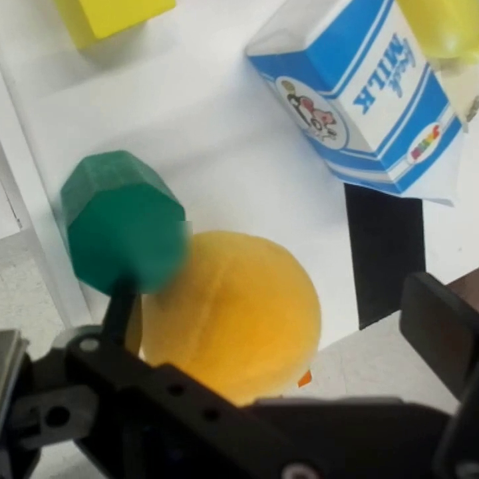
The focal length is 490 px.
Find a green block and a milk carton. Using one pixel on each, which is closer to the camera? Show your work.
Green block: at (122, 208), depth ≈ 14.5 cm
Milk carton: at (334, 52), depth ≈ 16.5 cm
Comparison: 14.5 < 16.5
Closer to the camera: green block
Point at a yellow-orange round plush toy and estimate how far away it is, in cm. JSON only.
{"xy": [231, 321], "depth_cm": 16.2}
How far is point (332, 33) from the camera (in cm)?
16.3
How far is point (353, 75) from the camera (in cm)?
16.9
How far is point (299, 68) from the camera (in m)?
0.17
